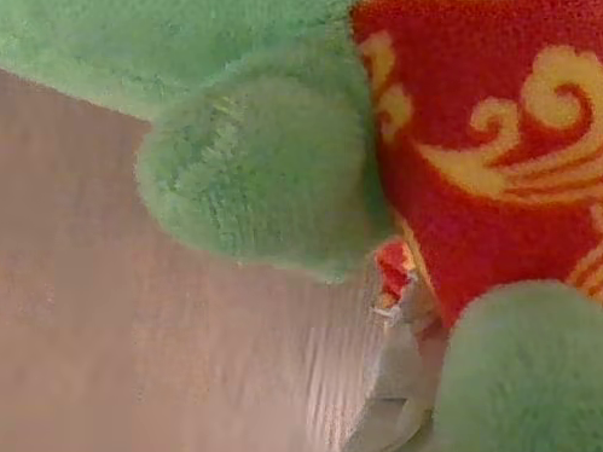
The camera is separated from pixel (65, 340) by 54 centimetres.
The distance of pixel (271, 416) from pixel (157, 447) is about 8 centimetres.
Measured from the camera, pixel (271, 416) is 55 centimetres away.
